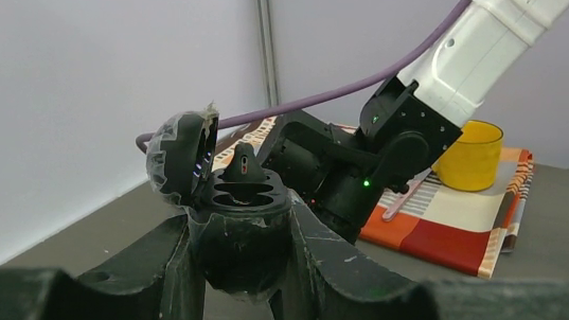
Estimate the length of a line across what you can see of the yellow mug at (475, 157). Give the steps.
True span ≈ 11.1 cm
Endpoints: (453, 187), (498, 128)
Span in the image = √((498 − 453)² + (187 − 128)²) = 74 px
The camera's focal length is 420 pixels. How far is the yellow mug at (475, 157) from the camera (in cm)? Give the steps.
Distance from the camera = focal length × true span / span in the image = 420 × 11.1 / 74 = 63.0 cm
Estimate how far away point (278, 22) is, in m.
1.003
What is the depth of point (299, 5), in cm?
94.7
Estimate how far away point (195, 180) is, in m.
0.108
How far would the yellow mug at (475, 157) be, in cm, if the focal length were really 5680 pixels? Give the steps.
Distance from the camera = focal length × true span / span in the image = 5680 × 11.1 / 74 = 852.0 cm
